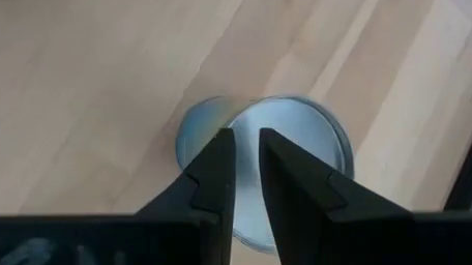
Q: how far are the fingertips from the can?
4 centimetres away.
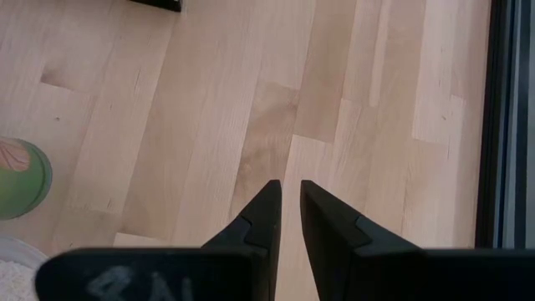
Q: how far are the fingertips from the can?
21 centimetres away.
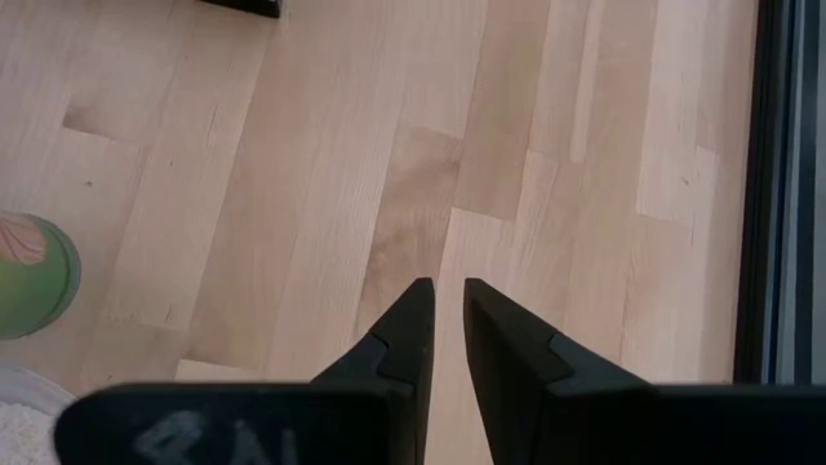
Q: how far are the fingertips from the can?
21 centimetres away.
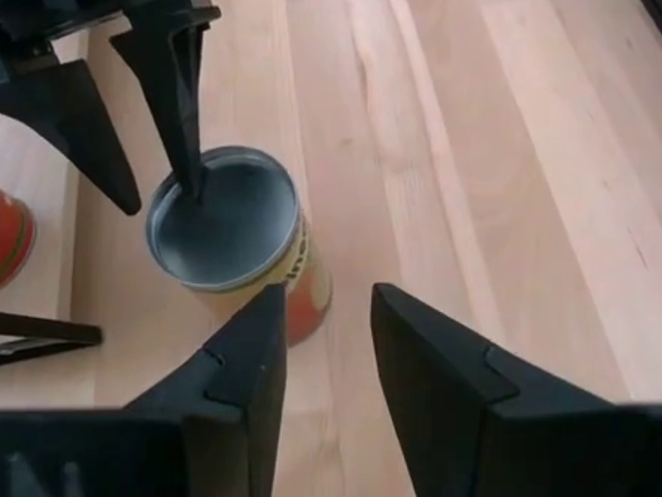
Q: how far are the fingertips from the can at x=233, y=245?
9 centimetres away.
